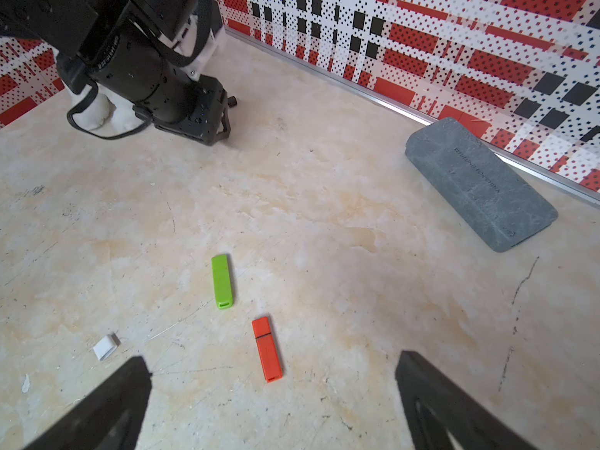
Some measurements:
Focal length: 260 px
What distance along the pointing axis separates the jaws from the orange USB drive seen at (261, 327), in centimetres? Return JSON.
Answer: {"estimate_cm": 13.5}
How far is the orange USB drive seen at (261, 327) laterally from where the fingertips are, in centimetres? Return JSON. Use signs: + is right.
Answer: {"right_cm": -1.1}
